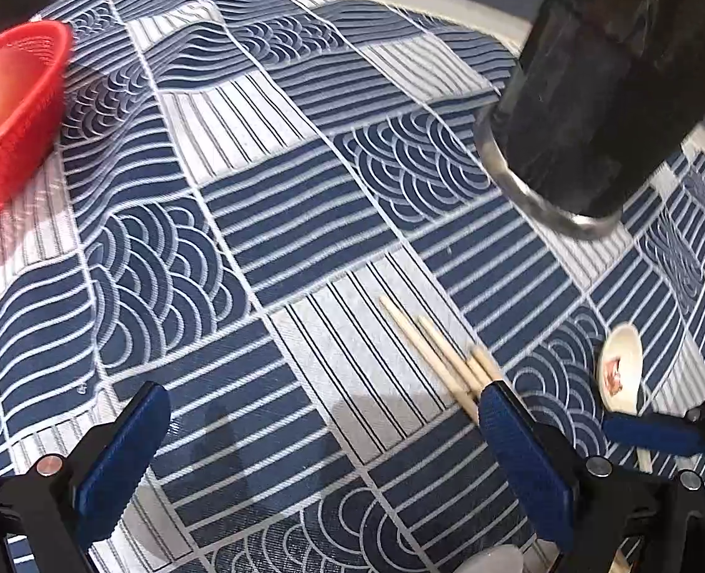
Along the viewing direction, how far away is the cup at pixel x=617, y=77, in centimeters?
11.5cm.

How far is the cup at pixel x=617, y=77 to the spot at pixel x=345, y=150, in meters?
0.144m.

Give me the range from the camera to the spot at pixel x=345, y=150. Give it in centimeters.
19.7cm.

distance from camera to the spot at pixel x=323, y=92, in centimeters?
21.5cm.

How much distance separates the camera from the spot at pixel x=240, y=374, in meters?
0.144m.

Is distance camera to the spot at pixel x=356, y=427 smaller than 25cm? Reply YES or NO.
YES.

